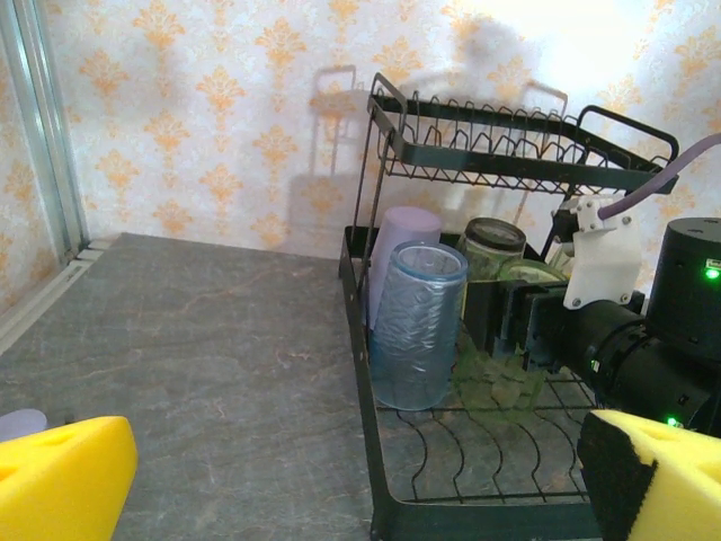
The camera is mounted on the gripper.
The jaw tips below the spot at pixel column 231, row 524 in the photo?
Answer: No.
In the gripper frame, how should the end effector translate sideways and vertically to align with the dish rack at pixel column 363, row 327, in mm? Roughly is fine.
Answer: Move the gripper 2 mm right and 170 mm down.
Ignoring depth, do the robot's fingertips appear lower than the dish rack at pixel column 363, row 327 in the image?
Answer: Yes.
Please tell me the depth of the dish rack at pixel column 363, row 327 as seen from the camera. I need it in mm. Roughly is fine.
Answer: 441 mm.
